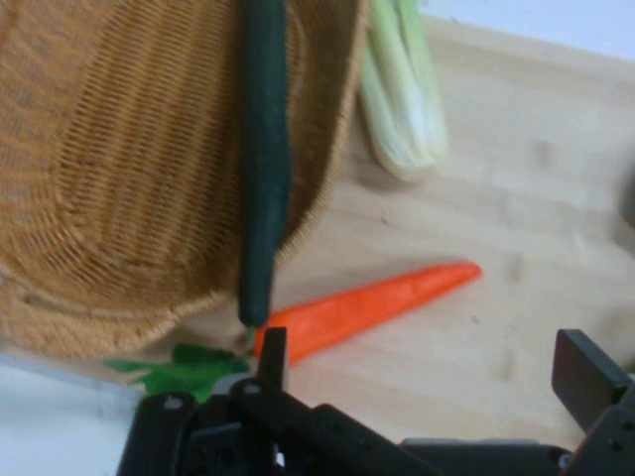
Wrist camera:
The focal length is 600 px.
The spot at 398,418 appears at a camera distance of 41.8 centimetres.
Measured point to point, the spot at 607,298 and the spot at 398,418 are 18.0 centimetres apart.
The spot at 568,266 has a depth from the camera of 45.4 centimetres.
Along the camera's viewing axis, the spot at 607,298 is 44.7 centimetres out.
